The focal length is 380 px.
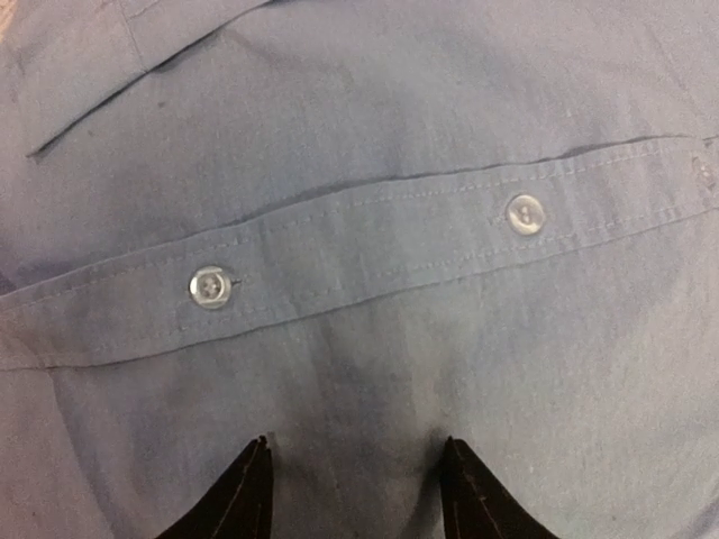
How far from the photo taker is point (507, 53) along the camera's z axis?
0.111m

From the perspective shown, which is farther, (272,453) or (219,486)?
(272,453)

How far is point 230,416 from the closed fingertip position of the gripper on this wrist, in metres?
0.036

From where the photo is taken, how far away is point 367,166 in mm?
105

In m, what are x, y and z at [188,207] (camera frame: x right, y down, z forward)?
(-0.050, -0.017, 0.106)

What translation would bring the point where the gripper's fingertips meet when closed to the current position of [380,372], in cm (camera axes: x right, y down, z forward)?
(0.6, -2.4, 0.1)

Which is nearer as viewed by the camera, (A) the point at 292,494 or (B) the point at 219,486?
(B) the point at 219,486

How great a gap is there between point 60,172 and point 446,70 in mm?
144

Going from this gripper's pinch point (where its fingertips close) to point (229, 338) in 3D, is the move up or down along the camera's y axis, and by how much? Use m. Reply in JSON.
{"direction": "up", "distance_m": 0.032}

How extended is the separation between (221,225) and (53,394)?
0.278ft

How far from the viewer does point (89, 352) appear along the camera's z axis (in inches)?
3.82

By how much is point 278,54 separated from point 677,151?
0.483 ft

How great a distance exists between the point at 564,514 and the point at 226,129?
0.511ft

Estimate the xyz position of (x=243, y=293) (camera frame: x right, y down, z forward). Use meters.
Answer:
(-0.030, 0.008, 0.099)

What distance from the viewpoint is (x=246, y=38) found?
11.8 cm

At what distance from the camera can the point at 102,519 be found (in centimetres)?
8.8

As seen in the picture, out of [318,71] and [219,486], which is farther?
[318,71]

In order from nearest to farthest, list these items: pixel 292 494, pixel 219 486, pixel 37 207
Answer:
pixel 219 486
pixel 292 494
pixel 37 207

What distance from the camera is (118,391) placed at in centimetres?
9.6

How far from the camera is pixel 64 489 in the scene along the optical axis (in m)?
0.090

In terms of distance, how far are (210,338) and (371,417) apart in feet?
0.155

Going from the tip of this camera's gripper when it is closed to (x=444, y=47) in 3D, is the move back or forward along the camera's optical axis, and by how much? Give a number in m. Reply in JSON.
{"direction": "forward", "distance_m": 0.019}

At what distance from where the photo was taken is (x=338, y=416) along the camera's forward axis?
0.093 meters

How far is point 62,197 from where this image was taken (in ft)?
0.361

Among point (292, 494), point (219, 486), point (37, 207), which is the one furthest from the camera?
point (37, 207)

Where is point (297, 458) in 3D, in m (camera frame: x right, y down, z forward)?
(-0.016, 0.051, 0.091)
